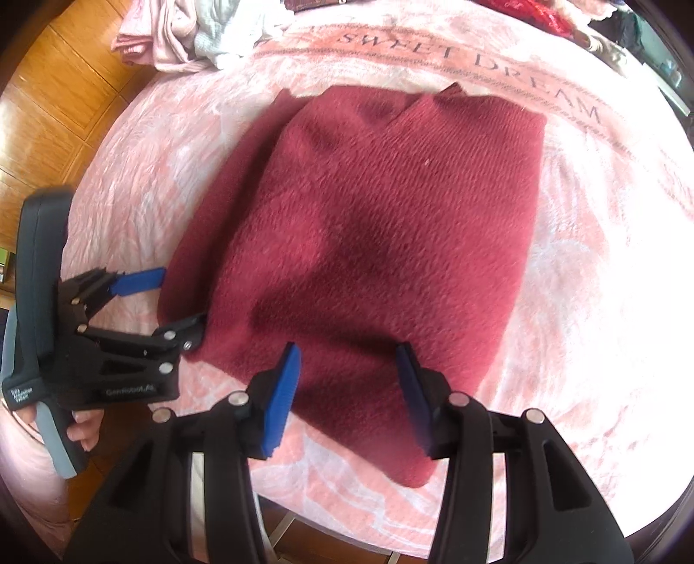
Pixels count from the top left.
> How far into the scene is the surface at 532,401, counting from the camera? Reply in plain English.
The surface at 532,401 sits about 0.153 meters away.
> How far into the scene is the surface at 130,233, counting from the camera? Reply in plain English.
The surface at 130,233 sits about 0.275 meters away.
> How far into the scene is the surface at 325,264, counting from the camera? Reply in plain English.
The surface at 325,264 sits about 0.144 meters away.
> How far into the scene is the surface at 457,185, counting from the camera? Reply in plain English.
The surface at 457,185 sits about 0.136 meters away.
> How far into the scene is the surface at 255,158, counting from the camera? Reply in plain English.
The surface at 255,158 sits about 0.201 meters away.
